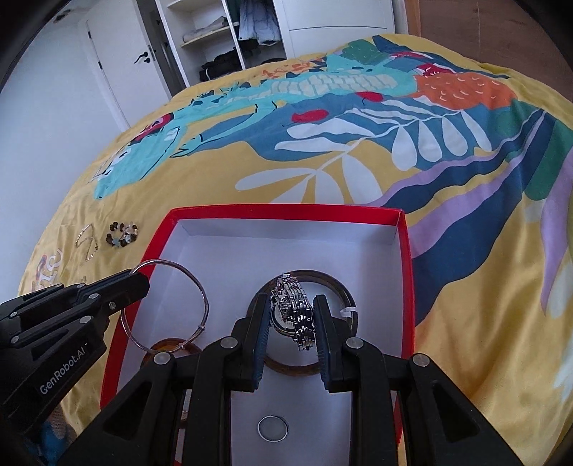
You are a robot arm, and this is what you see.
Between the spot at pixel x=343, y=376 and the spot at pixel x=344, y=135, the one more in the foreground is the spot at pixel x=343, y=376.
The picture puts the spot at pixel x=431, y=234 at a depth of fifteen centimetres.
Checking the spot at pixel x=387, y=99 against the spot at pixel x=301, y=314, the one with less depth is the spot at pixel x=301, y=314.
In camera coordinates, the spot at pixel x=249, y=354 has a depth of seven centimetres.
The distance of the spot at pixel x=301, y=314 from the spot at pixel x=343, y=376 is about five centimetres.
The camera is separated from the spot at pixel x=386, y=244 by sixteen centimetres.
